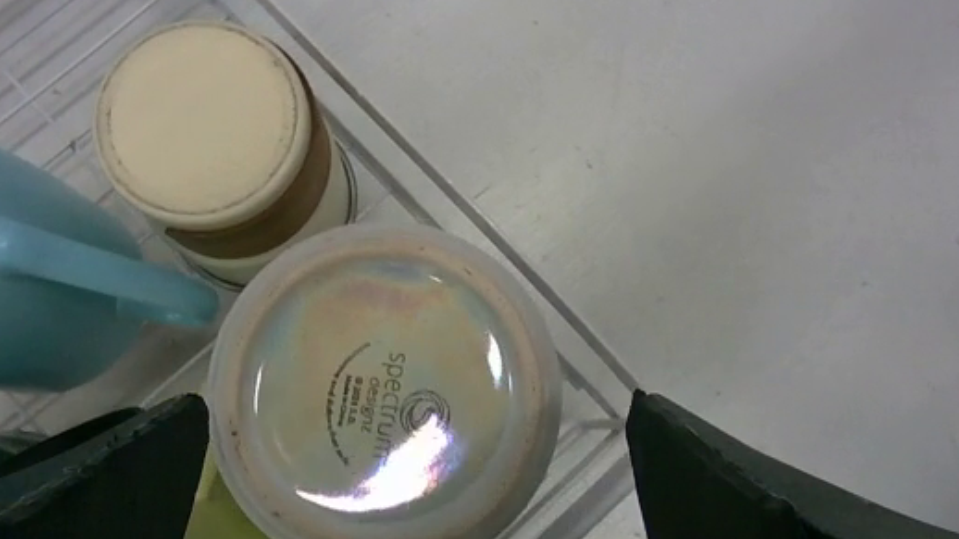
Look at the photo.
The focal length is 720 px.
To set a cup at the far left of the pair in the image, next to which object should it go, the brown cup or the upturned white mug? the brown cup
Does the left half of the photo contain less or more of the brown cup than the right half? more
